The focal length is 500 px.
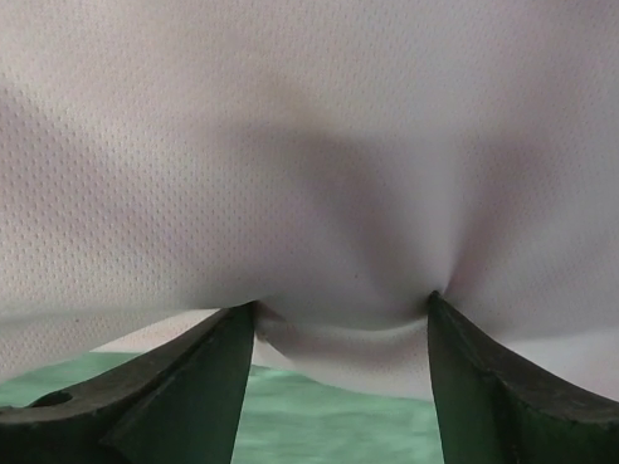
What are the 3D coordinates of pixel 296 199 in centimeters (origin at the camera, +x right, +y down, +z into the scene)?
(-0.3, -0.8, 12.1)

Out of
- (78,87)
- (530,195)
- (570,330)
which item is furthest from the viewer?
(570,330)

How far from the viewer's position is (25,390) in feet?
0.580

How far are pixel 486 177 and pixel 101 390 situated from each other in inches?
3.82

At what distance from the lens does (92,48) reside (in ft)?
0.336

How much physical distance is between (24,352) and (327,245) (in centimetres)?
9.0

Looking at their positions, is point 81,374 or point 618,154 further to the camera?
point 81,374

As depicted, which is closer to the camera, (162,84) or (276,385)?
(162,84)

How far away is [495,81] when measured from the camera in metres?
0.111

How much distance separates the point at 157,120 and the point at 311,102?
0.108 feet

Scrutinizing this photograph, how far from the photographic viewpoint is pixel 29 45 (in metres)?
0.101

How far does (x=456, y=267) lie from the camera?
13.7 centimetres

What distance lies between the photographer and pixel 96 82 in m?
0.105

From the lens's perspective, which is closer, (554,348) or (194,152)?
(194,152)

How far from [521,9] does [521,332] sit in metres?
0.097

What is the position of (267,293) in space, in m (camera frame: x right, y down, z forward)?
(-0.011, 0.017, 0.135)

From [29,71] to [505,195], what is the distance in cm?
11.0

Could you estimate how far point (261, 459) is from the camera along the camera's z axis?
21.4cm

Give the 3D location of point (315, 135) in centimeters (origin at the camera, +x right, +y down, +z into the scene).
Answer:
(0.1, -2.2, 11.4)

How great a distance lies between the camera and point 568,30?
0.106 m

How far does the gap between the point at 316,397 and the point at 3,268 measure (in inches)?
4.52

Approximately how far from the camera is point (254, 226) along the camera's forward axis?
123 mm

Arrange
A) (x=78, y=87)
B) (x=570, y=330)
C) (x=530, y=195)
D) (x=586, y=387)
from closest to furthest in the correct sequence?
(x=78, y=87)
(x=530, y=195)
(x=570, y=330)
(x=586, y=387)
